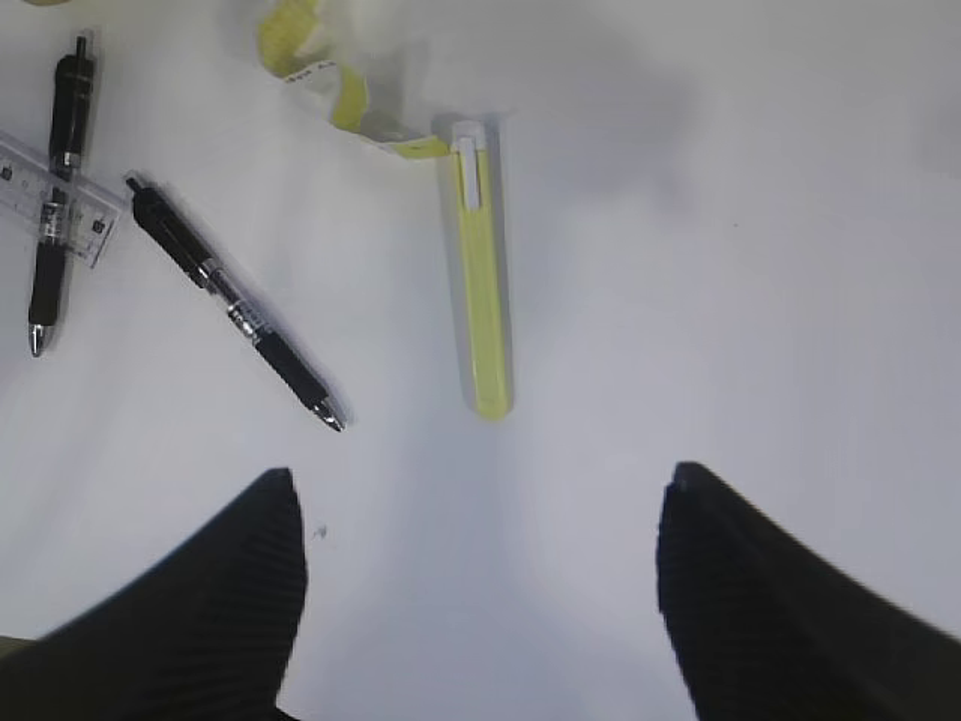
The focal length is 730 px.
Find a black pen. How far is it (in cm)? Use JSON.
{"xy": [155, 217], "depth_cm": 33.2}
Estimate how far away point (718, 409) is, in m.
0.32
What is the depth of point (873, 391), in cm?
30.7
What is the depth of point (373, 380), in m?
0.34
